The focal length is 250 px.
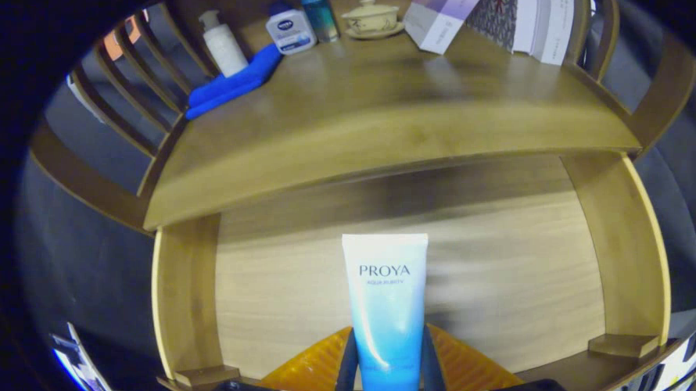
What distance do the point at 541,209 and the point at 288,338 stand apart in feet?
1.100

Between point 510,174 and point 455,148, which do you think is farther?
point 510,174

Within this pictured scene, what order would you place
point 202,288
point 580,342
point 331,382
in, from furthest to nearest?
1. point 202,288
2. point 580,342
3. point 331,382

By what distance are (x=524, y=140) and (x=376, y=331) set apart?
0.579 ft

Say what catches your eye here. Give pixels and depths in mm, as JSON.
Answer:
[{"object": "tube", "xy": [386, 320], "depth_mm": 109}, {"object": "countertop", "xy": [371, 117], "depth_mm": 195}, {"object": "open drawer", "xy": [511, 288], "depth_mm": 195}]

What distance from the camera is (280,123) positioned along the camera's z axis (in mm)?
225

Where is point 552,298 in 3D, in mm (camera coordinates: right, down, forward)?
(208, 116, 173)

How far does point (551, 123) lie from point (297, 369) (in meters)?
0.257

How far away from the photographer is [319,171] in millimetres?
177

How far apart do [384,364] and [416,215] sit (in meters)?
0.188

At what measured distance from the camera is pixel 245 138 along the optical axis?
0.754ft

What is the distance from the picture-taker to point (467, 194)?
0.852 feet

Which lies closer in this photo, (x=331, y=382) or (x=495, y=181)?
(x=331, y=382)

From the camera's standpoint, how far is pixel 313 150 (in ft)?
0.625

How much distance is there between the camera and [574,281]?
0.563 ft

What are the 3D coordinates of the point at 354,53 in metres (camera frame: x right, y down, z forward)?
(-0.003, -0.219, 0.283)

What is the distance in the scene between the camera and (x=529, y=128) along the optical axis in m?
0.152

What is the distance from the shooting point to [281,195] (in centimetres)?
18.3
